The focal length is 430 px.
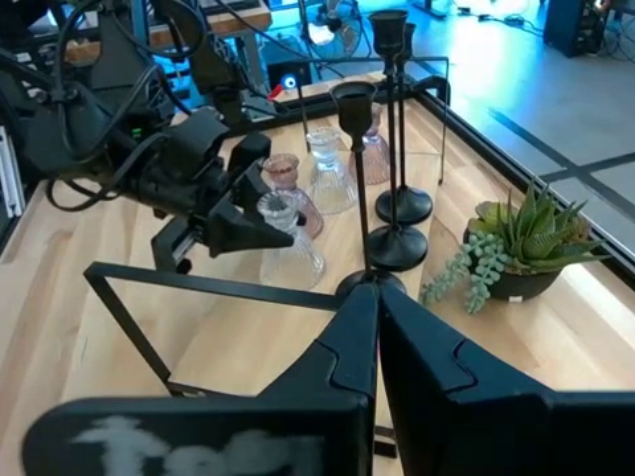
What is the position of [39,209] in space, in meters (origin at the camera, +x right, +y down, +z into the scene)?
(-0.452, -0.046, 0.722)

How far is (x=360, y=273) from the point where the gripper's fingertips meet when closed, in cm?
32.6

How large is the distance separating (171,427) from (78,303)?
574mm

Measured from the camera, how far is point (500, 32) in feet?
12.293

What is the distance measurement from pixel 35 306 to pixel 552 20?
13.096 feet

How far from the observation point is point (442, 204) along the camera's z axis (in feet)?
1.931

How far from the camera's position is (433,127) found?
0.764 meters

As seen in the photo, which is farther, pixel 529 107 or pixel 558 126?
pixel 529 107

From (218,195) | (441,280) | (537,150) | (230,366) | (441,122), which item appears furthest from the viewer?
(537,150)

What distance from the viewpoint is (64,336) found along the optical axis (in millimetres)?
494

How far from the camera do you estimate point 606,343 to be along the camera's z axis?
38.8cm

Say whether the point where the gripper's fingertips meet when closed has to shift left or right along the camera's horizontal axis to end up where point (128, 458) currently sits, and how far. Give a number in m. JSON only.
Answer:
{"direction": "left", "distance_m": 0.032}

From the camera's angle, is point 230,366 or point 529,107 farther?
point 529,107

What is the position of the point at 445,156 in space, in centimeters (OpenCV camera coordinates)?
(20.6, -13.1, 68.3)

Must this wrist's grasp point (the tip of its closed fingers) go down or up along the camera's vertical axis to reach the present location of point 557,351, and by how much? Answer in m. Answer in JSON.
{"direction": "down", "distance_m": 0.088}

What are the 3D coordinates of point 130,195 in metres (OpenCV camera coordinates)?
(-0.177, -0.041, 0.419)

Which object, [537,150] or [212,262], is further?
[537,150]

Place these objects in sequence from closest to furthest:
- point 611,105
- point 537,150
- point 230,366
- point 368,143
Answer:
point 230,366
point 368,143
point 537,150
point 611,105

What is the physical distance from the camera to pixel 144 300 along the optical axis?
0.520 m

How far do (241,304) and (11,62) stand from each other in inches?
22.99

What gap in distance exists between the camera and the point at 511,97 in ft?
8.883

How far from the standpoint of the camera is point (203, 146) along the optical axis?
377 millimetres

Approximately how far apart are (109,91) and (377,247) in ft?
1.007

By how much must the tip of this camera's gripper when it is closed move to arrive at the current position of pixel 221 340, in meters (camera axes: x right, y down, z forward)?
(-0.104, 0.076, 0.293)

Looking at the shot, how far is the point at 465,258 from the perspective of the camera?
422 mm

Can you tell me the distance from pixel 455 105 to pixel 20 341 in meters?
2.724

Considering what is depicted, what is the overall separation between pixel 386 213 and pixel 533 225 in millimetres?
167
